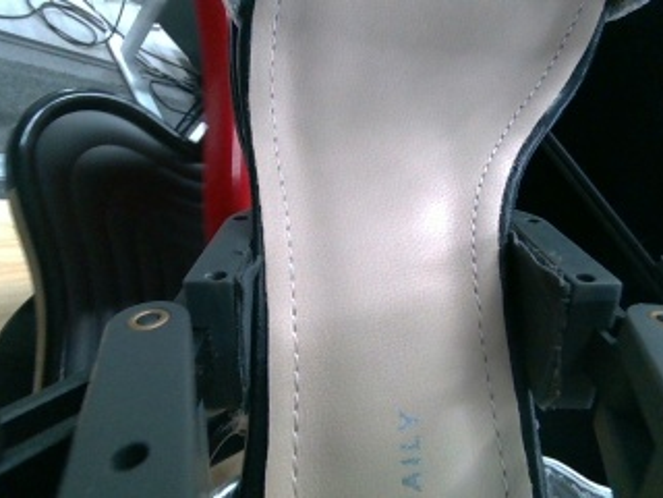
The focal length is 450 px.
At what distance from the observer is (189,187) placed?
0.39 metres

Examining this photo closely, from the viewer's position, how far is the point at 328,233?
0.299 feet

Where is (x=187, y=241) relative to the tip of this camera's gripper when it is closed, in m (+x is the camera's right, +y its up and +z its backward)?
(-0.138, 0.014, -0.277)

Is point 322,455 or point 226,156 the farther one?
point 226,156

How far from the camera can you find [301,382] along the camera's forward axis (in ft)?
0.27

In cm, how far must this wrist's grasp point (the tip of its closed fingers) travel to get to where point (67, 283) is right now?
26.4

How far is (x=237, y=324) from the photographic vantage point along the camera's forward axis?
79 mm

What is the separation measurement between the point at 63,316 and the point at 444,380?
28.6 centimetres

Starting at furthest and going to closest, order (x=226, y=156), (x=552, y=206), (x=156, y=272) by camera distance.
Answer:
(x=552, y=206) → (x=156, y=272) → (x=226, y=156)

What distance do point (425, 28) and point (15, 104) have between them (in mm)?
1660

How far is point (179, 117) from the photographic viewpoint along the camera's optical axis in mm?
1961

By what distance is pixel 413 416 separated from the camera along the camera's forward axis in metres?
0.08

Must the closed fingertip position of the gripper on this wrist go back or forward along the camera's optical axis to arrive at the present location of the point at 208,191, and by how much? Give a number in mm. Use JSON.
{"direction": "forward", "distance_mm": 62}

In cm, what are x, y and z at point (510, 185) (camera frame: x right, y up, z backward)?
(3.8, 1.3, -9.2)

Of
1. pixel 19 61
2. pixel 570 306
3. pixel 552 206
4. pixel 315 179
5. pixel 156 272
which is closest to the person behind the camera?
pixel 570 306

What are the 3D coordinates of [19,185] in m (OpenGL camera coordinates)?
(-0.194, 0.039, -0.289)

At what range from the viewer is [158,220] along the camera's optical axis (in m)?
0.37

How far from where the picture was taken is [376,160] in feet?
0.31

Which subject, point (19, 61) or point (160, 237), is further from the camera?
point (19, 61)

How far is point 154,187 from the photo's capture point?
365 mm

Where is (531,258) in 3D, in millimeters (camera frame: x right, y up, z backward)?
(37, -2, -82)

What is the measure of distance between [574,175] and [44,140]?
114.2cm

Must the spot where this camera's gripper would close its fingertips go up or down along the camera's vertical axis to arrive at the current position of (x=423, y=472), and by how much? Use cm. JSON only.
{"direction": "down", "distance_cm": 3.3}

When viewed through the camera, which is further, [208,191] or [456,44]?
[208,191]

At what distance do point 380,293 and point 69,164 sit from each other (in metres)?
0.30

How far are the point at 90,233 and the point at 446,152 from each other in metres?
0.29

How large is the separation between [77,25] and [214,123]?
2.05 m
